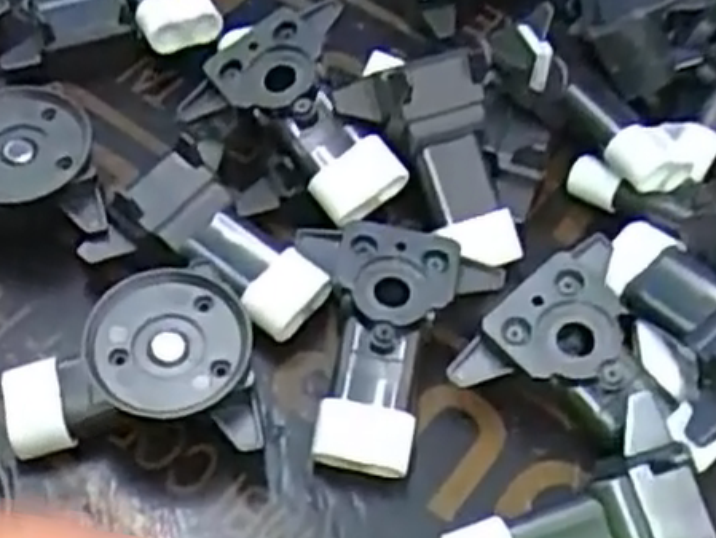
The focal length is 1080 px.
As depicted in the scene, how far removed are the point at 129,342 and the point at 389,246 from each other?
76 mm

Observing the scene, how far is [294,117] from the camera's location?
1.031ft

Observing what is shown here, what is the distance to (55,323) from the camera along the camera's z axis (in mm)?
301

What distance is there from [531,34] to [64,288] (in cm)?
16.0

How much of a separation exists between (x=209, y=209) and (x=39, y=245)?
0.167 feet

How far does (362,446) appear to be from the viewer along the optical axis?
11.05 inches

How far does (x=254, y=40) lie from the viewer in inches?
12.74

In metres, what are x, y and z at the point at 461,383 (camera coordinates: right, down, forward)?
(0.028, 0.031, 0.295)

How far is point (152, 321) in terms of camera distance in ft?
0.914

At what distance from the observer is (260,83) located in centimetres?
31.5

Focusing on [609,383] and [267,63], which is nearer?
[609,383]

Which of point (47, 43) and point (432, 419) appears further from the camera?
point (47, 43)

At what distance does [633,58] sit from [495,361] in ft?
0.369

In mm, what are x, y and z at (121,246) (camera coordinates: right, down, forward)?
(-68, -6, 308)

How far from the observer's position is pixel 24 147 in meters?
0.307

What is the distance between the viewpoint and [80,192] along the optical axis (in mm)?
302

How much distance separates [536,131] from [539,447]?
0.332 ft

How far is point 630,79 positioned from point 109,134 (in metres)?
0.166

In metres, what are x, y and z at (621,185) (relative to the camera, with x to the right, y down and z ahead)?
(0.078, -0.025, 0.328)

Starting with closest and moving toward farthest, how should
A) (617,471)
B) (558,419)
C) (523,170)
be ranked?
(617,471), (558,419), (523,170)

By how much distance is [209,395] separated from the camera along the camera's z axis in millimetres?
269

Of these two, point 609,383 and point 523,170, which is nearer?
point 609,383

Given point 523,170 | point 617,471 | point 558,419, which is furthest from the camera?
point 523,170
